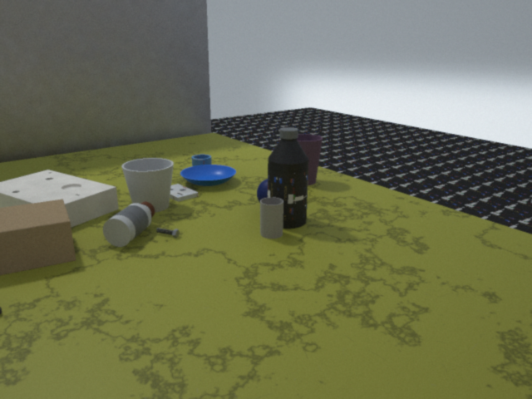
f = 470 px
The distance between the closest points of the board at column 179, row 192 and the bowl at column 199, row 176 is 0.016 metres.
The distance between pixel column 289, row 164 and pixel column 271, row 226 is 0.103 metres.
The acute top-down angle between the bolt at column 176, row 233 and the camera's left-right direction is 21 degrees.
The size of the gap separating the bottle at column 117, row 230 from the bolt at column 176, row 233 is 0.016 metres.
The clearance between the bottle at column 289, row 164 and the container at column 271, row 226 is 0.009 metres.
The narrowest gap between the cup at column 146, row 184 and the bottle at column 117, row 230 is 0.036 metres.
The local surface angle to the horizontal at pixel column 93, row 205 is 90 degrees.
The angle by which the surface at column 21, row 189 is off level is 2 degrees.
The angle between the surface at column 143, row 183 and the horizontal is 80 degrees.
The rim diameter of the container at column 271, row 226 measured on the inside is 0.034 metres.
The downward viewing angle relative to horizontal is 20 degrees.
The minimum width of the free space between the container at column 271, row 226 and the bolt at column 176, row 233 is 0.129 metres.
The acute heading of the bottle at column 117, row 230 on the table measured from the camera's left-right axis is 77 degrees.
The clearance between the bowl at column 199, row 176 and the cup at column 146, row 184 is 0.079 metres.
